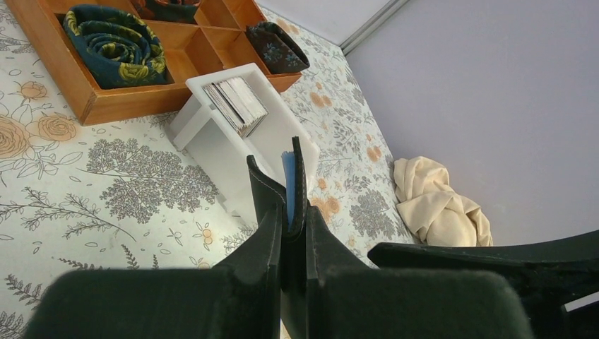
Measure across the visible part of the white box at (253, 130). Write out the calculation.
True size ≈ 13.0 cm
Endpoints: (202, 168), (287, 106)
Size in pixels = √((287 - 202)² + (168 - 106)²) = 105 px
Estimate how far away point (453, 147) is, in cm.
74.9
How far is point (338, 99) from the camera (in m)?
0.707
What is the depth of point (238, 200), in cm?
33.8
